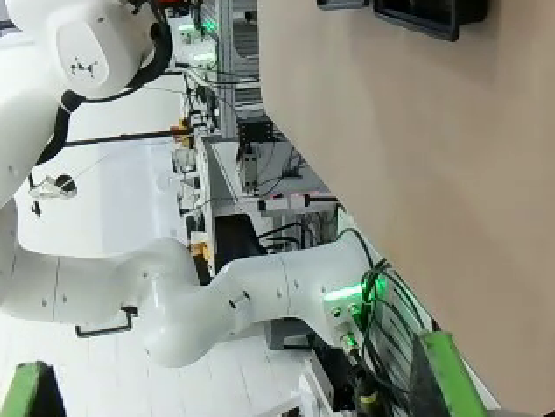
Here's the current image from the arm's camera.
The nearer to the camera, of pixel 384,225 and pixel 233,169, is pixel 384,225.
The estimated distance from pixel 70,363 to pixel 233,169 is 1.70 m.
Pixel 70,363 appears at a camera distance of 3.79 m.
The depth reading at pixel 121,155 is 2.83 m.
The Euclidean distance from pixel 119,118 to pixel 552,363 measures 3.03 m.
